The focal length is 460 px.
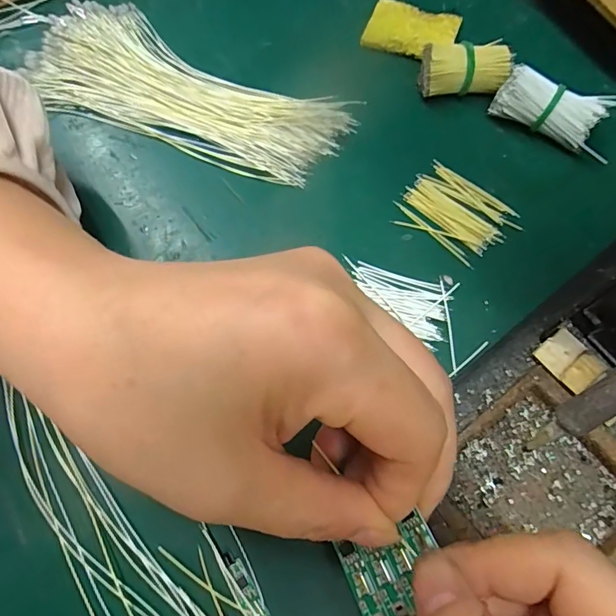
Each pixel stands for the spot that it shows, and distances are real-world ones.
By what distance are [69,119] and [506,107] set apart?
9.80 inches

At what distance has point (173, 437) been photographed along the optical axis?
0.102 meters

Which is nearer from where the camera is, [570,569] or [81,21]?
[570,569]

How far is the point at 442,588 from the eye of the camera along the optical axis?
0.123 meters

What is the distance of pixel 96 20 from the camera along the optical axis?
28.1 centimetres

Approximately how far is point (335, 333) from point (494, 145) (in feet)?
0.682

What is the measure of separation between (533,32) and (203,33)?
21.1 centimetres

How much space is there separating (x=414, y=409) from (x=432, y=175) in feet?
0.576

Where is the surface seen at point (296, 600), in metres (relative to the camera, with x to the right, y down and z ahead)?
(-0.004, 0.113, 0.178)

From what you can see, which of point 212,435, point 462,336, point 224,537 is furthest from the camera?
point 462,336

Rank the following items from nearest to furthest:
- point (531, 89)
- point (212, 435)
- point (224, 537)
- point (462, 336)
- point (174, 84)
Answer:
point (212, 435), point (224, 537), point (462, 336), point (531, 89), point (174, 84)

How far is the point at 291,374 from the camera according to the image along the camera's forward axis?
9.9 centimetres

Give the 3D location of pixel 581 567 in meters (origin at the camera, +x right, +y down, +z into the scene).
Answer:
(0.068, 0.065, 0.115)

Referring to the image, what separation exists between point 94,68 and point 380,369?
276 mm

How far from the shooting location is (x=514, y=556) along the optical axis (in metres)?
0.125

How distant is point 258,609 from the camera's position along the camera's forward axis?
0.177 metres

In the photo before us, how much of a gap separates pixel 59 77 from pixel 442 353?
272mm

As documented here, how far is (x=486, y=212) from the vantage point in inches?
9.47

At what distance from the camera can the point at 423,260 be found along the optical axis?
232mm

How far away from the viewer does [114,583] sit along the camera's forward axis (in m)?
0.182

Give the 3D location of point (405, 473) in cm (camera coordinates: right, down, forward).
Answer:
(2.5, 4.2, 11.8)

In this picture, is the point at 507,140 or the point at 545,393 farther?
the point at 507,140

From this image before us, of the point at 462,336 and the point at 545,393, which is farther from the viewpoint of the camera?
the point at 462,336
